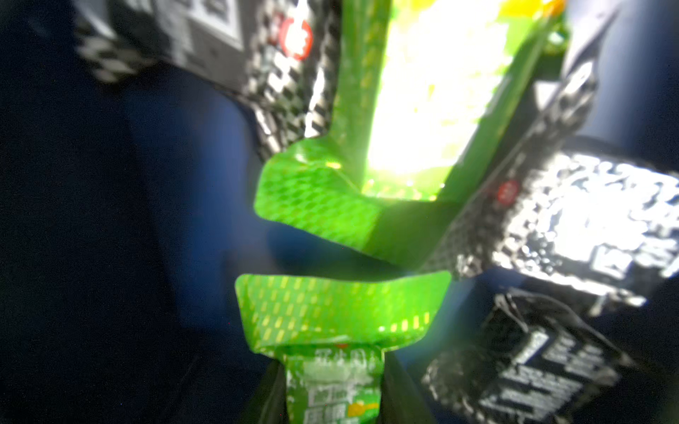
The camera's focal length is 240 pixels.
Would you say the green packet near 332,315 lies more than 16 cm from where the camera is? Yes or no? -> no
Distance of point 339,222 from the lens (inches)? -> roughly 3.2 in
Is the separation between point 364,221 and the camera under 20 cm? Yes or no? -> yes
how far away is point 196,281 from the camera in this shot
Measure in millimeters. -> roughly 104 mm
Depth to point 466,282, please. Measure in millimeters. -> roughly 94 mm
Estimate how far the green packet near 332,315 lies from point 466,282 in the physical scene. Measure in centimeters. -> roughly 5.9 cm
